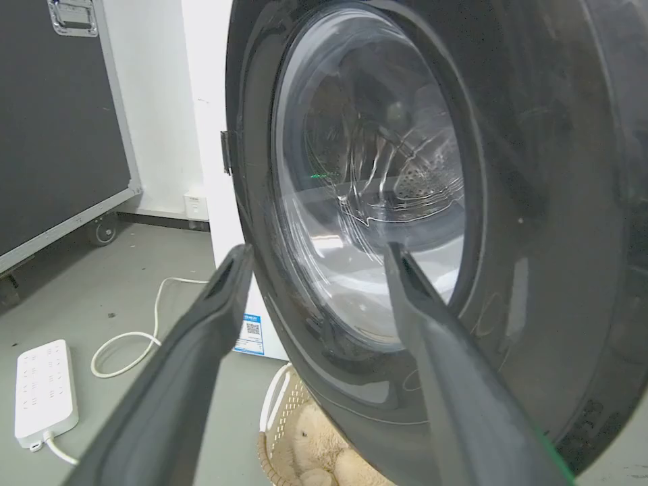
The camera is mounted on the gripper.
Is the separation between the spot at pixel (120,153) and the camera under 2 m?

yes

What distance separates the spot at pixel (64,320) from the camera, in m?

Estimated at 0.835 m.

The spot at pixel (16,208): less than 1.4 m from camera?

yes

